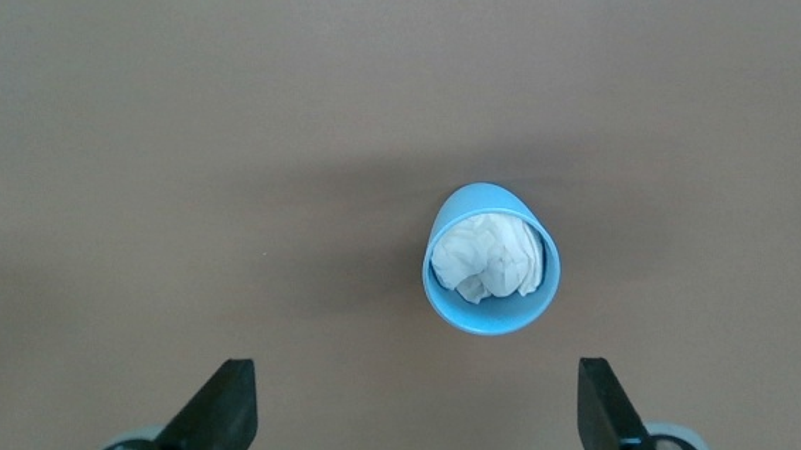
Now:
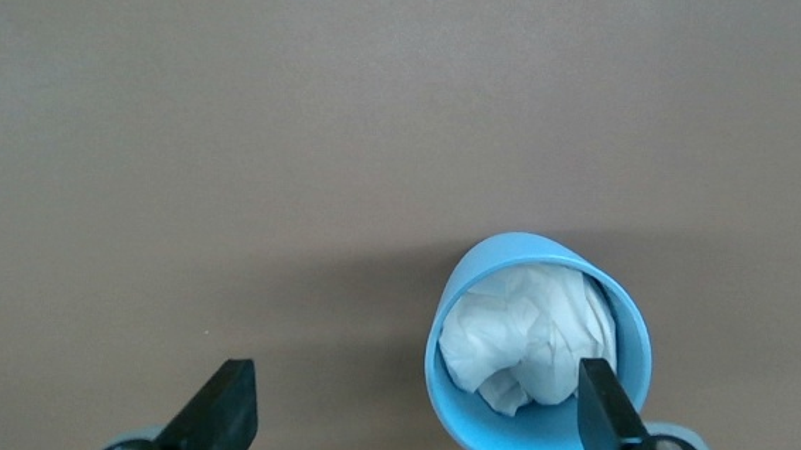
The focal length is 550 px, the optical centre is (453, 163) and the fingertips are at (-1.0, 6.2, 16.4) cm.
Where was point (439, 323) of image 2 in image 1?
[430, 249]
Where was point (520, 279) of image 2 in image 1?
[483, 219]
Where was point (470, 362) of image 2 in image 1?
[451, 272]
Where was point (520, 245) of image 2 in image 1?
[485, 196]
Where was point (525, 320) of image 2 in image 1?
[486, 245]
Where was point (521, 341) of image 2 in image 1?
[483, 258]
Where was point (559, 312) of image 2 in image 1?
[508, 239]
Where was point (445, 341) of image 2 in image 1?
[434, 259]
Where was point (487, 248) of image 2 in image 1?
[463, 196]
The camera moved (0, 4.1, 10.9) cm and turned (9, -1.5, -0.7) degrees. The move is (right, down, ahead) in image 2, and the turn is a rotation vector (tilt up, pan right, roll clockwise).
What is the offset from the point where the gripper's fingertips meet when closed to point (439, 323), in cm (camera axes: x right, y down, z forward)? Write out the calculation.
Match in image 1: (430, 249)
Lens distortion: small
With the camera's turn undone = (430, 249) rotated by (-9, 1.5, 0.7) degrees = (442, 340)
Shift in y = 340 - 323 = 17 px
Pixels from centre = 340 - 163 = 177 px
Depth = (focal length · move down - pixels from centre · move ahead) / shift = (550 · 4.1 - 177 · 10.9) / 17 = (2255 - 1929.3) / 17 = 325.7 / 17 = 19.2 cm
Right of the camera = (x - centre x) · depth / focal length = (439 - 453) · 19.2 / 550 = -0.5 cm
Down from the camera = (y - centre y) · depth / focal length = (323 - 163) · 19.2 / 550 = 5.6 cm
Offset = (right, down, depth) - fingertips = (-0.5, 5.6, 19.2) - (-1.0, 6.2, 16.4) = (0.5, -0.6, 2.8) cm
Would closing now pinch that exact spot? no
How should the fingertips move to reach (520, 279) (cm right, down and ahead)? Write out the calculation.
Match in image 1: (483, 219)
Lens distortion: small
With the camera's turn undone = (483, 219) rotated by (-9, 1.5, 0.7) degrees = (497, 309)
Shift in y = 309 - 279 = 30 px
Pixels from centre = 309 - 163 = 146 px
Depth = (focal length · move down - pixels from centre · move ahead) / shift = (550 · 4.1 - 146 · 10.9) / 30 = (2255 - 1591.4) / 30 = 663.6 / 30 = 22.1 cm
Right of the camera = (x - centre x) · depth / focal length = (520 - 453) · 22.1 / 550 = 2.7 cm
Down from the camera = (y - centre y) · depth / focal length = (279 - 163) · 22.1 / 550 = 4.7 cm
Offset = (right, down, depth) - fingertips = (2.7, 4.7, 22.1) - (-1.0, 6.2, 16.4) = (3.7, -1.5, 5.7) cm
Would closing now pinch that exact spot? no
